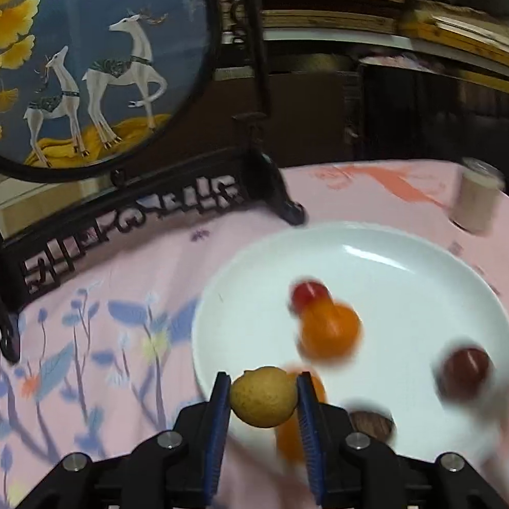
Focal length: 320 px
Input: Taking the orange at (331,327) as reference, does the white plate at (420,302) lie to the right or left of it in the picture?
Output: Right
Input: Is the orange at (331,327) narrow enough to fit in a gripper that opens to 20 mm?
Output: Nope
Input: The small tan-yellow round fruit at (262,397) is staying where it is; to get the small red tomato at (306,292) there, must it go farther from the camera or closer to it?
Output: Closer
